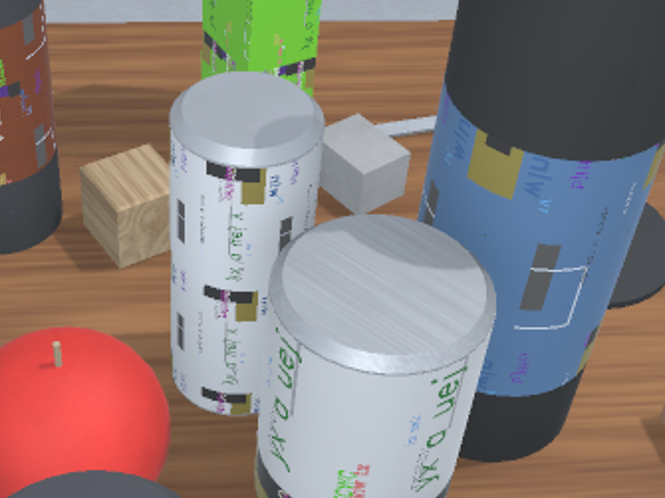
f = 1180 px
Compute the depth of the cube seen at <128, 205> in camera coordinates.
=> ~0.514 m
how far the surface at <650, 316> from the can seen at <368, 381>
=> ~0.226 m
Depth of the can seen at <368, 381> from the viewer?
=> ~0.361 m
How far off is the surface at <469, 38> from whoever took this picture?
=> ~0.371 m
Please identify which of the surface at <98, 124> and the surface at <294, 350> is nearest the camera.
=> the surface at <294, 350>
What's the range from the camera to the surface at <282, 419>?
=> ~0.394 m
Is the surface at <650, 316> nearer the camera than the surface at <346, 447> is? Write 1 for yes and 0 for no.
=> 0
